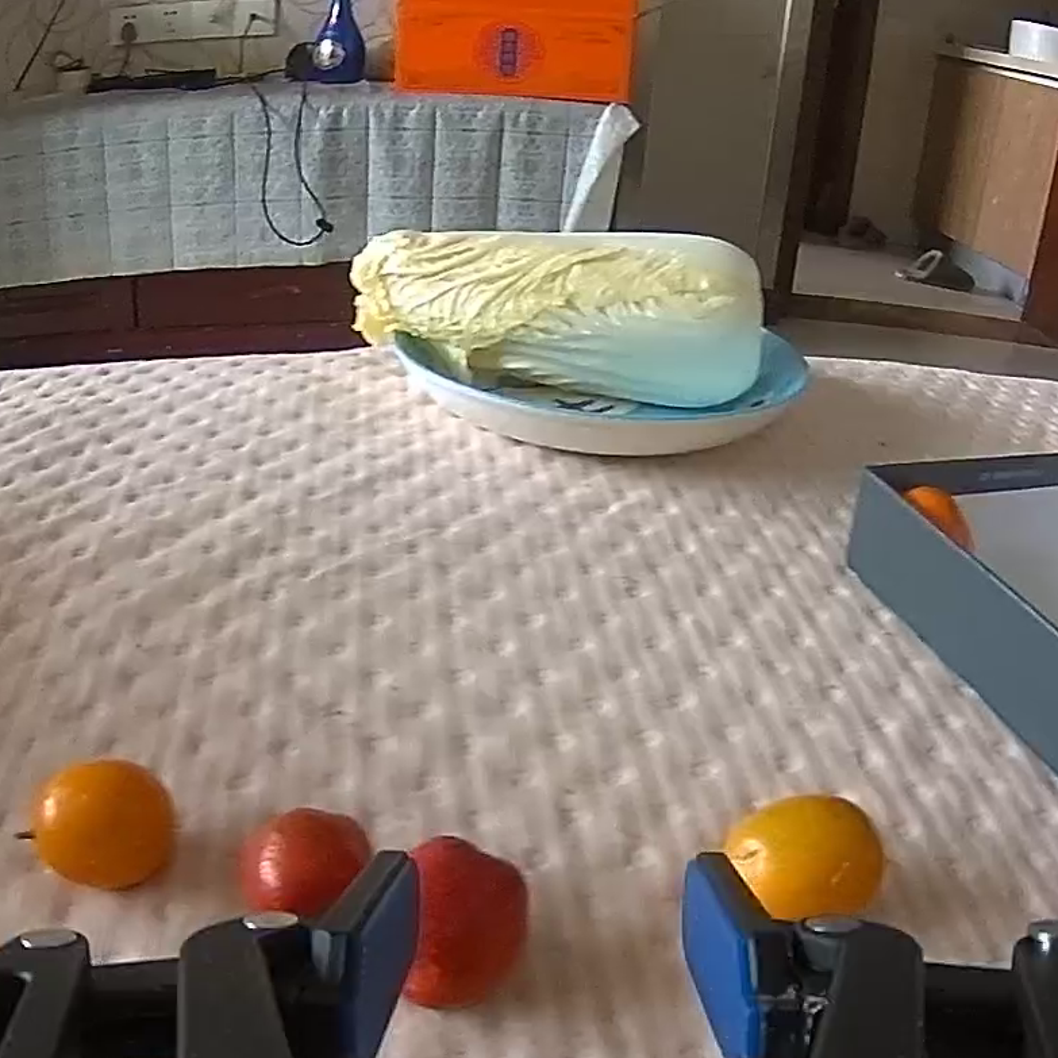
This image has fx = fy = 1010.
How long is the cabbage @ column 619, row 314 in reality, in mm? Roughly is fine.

191

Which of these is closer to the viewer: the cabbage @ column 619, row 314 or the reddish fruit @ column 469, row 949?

reddish fruit

